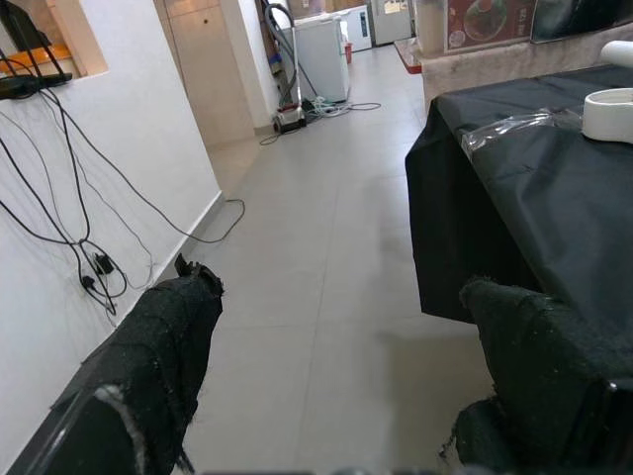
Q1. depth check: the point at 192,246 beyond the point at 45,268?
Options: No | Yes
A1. Yes

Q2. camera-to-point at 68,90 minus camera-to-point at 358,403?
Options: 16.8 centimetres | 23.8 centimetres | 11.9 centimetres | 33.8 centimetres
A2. 16.8 centimetres

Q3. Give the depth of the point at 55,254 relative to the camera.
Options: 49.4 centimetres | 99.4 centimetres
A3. 99.4 centimetres

